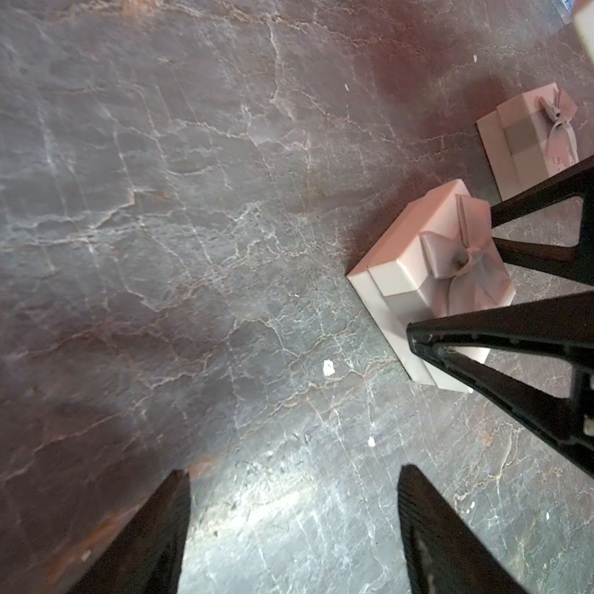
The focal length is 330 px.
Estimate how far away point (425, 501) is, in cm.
7.9
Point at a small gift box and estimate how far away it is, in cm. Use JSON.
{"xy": [431, 271], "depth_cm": 14.9}
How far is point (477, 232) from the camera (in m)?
0.17
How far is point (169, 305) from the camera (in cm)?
12.3
